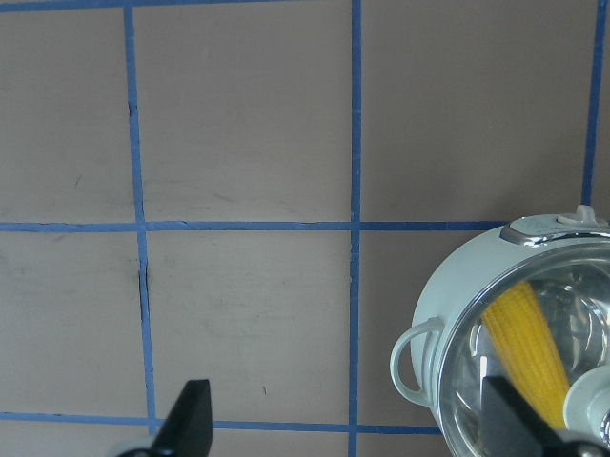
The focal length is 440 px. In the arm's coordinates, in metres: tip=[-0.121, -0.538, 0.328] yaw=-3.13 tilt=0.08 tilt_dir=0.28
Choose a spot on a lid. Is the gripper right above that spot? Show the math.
Lid: at (535, 330)
Where the gripper would land: (341, 245)
Gap right in the image: about 0.169 m
Gap up in the image: about -0.060 m
Image right, in the arm's axes = (cos(yaw), sin(yaw)) = (cos(-3.13), sin(-3.13)) = (-1.000, -0.012)
Image up, in the arm's axes = (-sin(yaw), cos(yaw)) = (0.012, -1.000)
Move = gap right * image right + gap up * image up = 0.169 * (-1.000, -0.012) + (-0.060) * (0.012, -1.000) = (-0.170, 0.058) m
New position = tip + move = (-0.121, -0.538) + (-0.170, 0.058) = (-0.291, -0.480) m
Distance to move = sqrt((-0.170)^2 + 0.058^2) = 0.180 m
Lined up (within 0.02 m)? 0.180 >= 0.02, so no
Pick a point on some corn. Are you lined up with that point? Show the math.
Corn: at (513, 319)
Where the gripper would land: (341, 245)
Gap right in the image: about 0.149 m
Gap up in the image: about -0.050 m
Image right, in the arm's axes = (cos(yaw), sin(yaw)) = (cos(-3.13), sin(-3.13)) = (-1.000, -0.012)
Image up, in the arm's axes = (-sin(yaw), cos(yaw)) = (0.012, -1.000)
Move = gap right * image right + gap up * image up = 0.149 * (-1.000, -0.012) + (-0.050) * (0.012, -1.000) = (-0.150, 0.048) m
New position = tip + move = (-0.121, -0.538) + (-0.150, 0.048) = (-0.271, -0.490) m
Distance to move = sqrt((-0.150)^2 + 0.048^2) = 0.157 m
Lined up (within 0.02 m)? 0.157 >= 0.02, so no
